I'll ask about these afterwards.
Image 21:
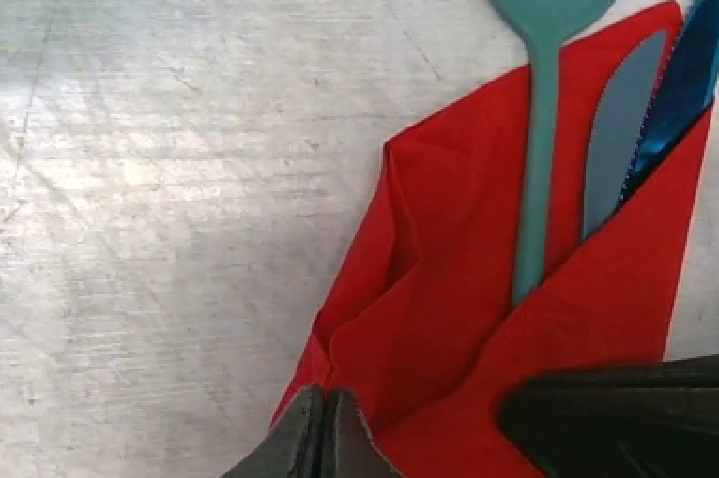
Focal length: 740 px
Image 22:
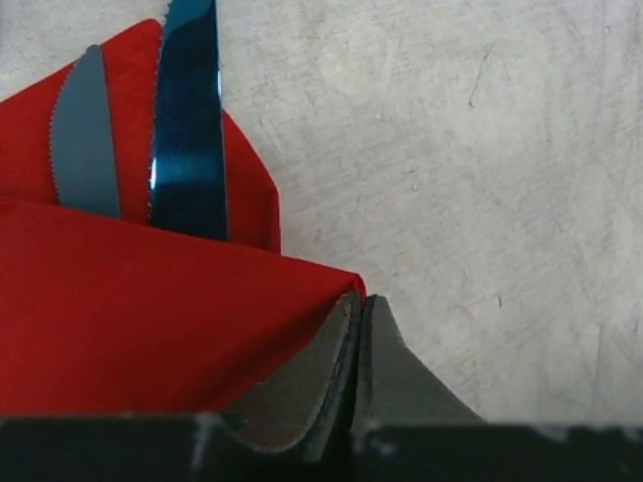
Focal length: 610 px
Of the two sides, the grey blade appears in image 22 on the left.
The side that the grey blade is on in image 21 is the right.
